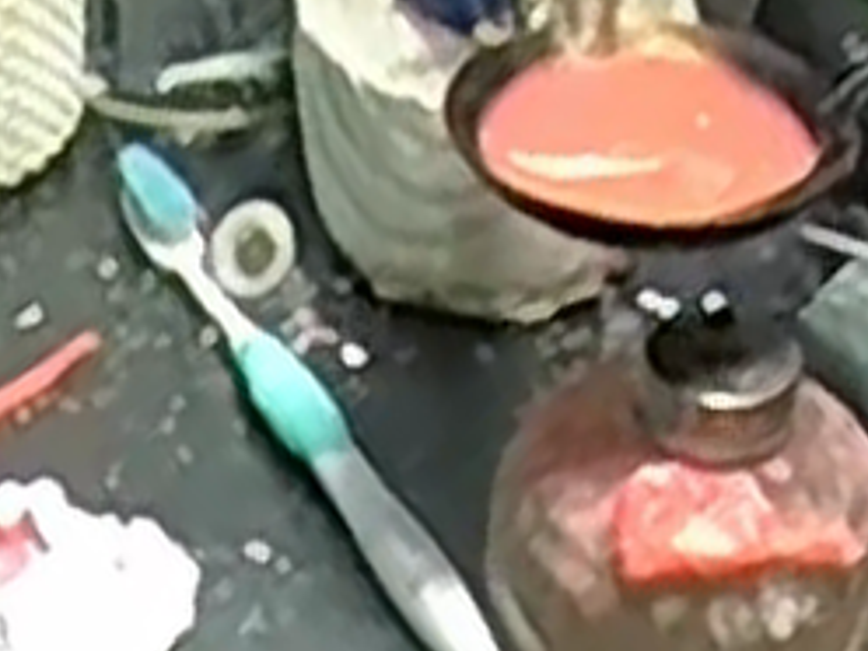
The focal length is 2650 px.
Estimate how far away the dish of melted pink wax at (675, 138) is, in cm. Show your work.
Endpoints: (452, 138), (853, 138)
Actual size: about 7.2 cm
Size in pixels = 853 - 452 = 401 px
Distance from the camera = focal length * actual size / size in pixels = 2650 * 7.2 / 401 = 47.6 cm
